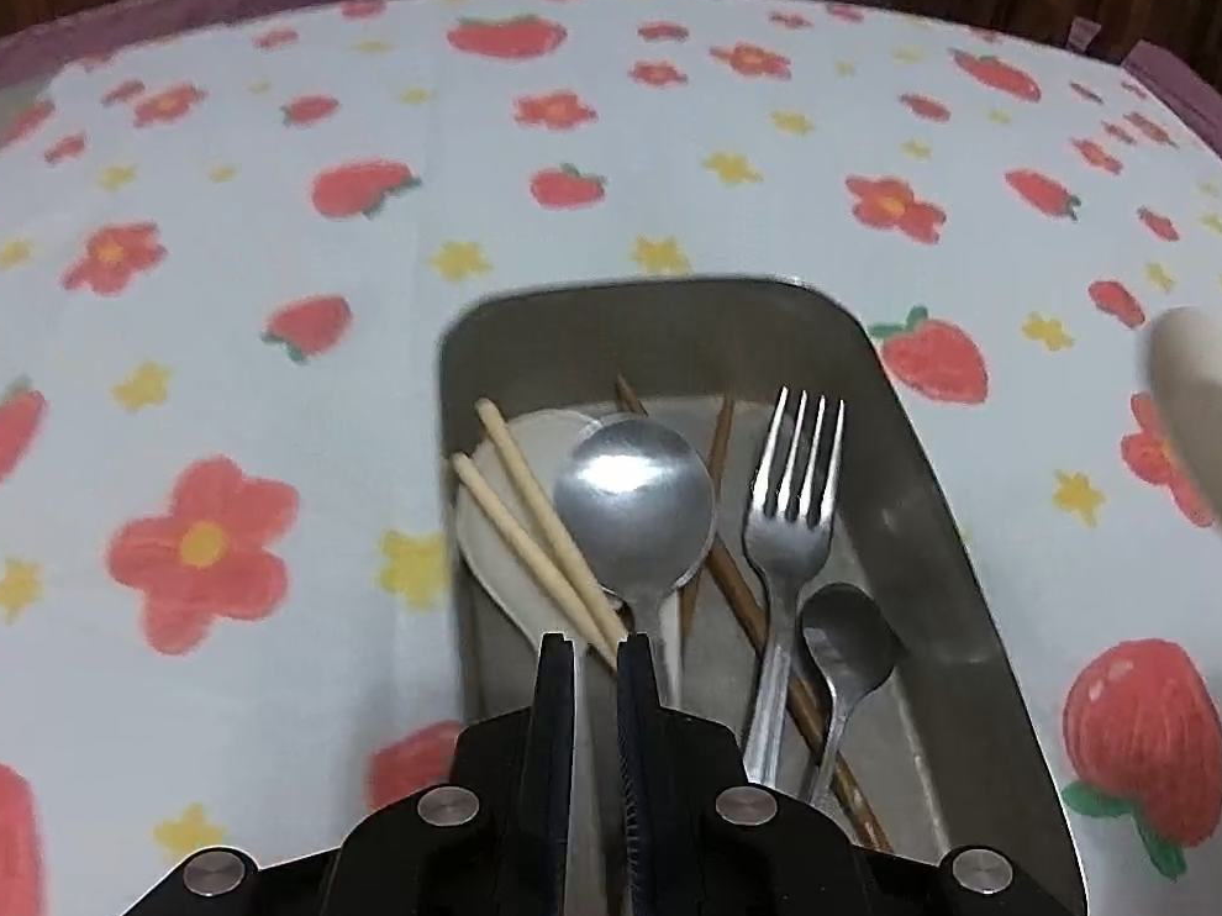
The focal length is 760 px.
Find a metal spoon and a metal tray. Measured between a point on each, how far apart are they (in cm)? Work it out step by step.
Metal spoon: pixel (635, 490), depth ≈ 19.6 cm
Metal tray: pixel (943, 752), depth ≈ 18.2 cm
Offset in the image plane ≈ 11.1 cm
Depth offset = 19.6 - 18.2 = 1.4 cm
Straight-line distance = sqrt(offset in the image plane^2 + depth offset^2) = sqrt(11.1^2 + 1.4^2) = 11.2 cm
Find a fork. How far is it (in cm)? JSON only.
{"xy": [785, 528], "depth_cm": 22.3}
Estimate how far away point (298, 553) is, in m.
0.22
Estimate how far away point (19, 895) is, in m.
0.14
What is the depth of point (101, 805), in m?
0.17
